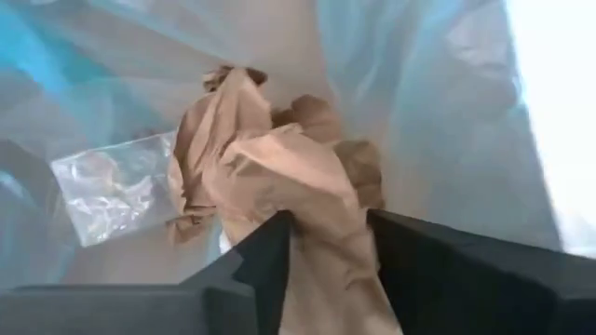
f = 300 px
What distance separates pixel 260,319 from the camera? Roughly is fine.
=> 6 cm or so.
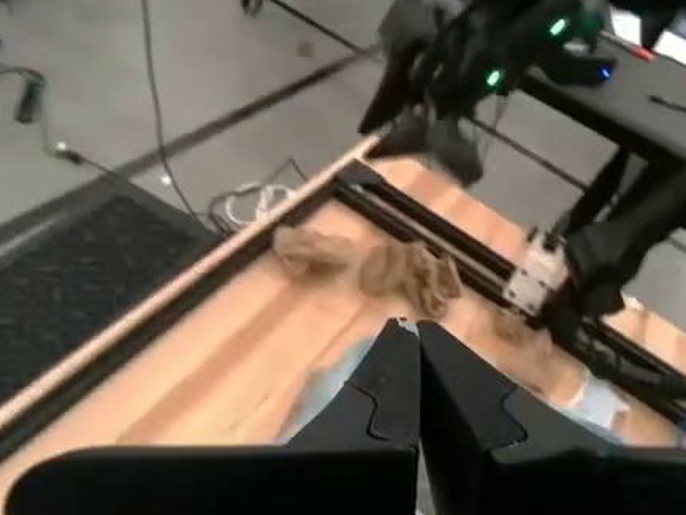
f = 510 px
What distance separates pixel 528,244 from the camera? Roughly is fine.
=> 80 cm or so.
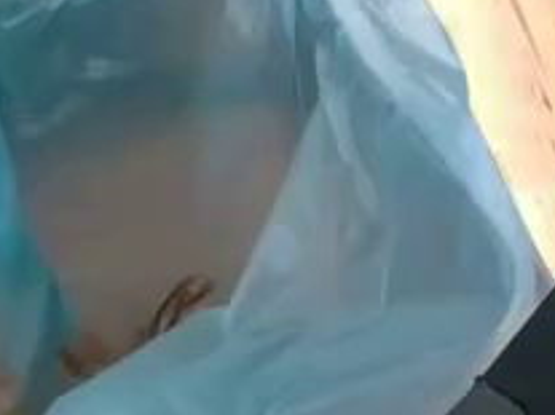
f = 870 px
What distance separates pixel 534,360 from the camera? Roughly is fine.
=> 8 cm or so.
